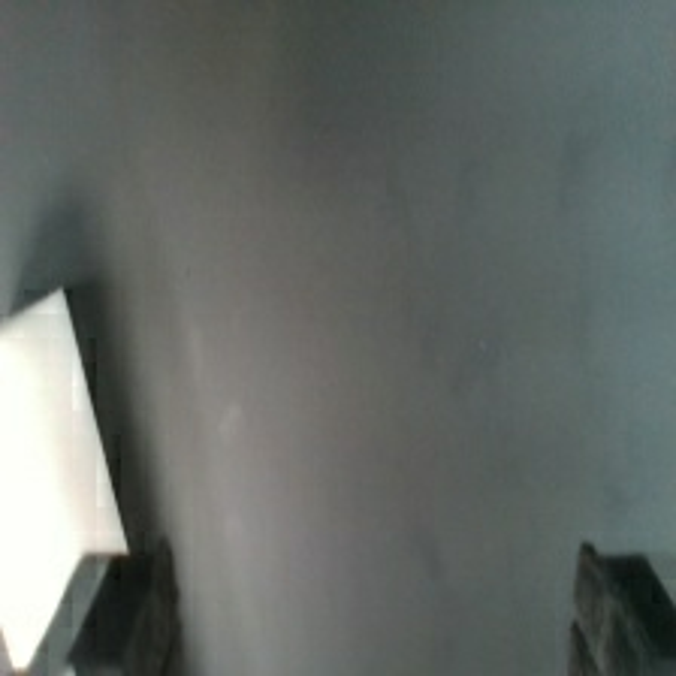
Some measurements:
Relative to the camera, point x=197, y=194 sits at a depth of 14.5 centimeters.
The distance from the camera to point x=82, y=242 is 14.8 centimeters.
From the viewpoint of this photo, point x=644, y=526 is 15.7 centimeters away.
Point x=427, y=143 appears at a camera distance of 14.1 centimeters.
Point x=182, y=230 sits 14.7 centimeters from the camera.
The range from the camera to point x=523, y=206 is 14.3 centimeters.
